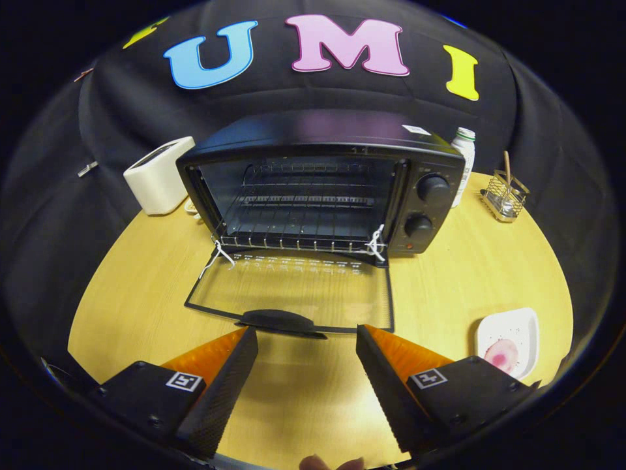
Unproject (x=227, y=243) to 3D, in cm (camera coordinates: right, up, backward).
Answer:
(-12.8, -1.4, -30.1)

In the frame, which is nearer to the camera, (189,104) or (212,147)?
(212,147)

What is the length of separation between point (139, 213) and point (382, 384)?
0.73 metres

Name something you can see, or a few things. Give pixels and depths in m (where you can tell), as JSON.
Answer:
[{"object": "bottle", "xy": [465, 163], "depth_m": 0.173}, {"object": "toaster oven", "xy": [317, 189]}, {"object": "plate", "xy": [522, 330]}, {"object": "wire holder", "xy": [504, 195]}, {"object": "table", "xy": [460, 274], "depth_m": 0.282}]

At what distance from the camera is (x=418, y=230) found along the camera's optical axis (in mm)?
247

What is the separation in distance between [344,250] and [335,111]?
0.27 m

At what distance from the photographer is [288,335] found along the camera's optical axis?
243 millimetres

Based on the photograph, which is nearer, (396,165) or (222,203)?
(396,165)

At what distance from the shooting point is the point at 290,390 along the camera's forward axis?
0.609 ft

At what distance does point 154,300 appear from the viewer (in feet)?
0.93

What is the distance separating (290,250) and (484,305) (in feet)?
1.10

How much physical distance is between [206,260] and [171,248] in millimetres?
113

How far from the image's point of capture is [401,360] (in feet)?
0.28

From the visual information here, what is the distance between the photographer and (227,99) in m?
0.49

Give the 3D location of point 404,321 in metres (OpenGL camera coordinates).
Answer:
(0.122, -0.129, -0.242)

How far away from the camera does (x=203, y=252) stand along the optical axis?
1.186ft

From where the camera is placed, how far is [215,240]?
0.30 m

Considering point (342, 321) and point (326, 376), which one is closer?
point (326, 376)
